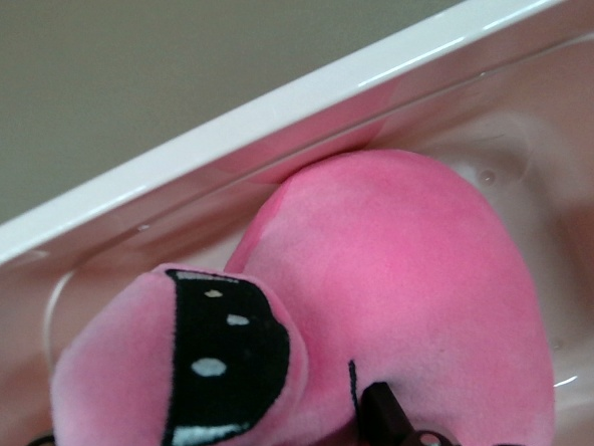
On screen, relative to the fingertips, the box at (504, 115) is higher.
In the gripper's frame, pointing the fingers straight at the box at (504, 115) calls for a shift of 15.2 cm right and 12.8 cm up.
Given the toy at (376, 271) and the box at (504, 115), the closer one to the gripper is the toy.
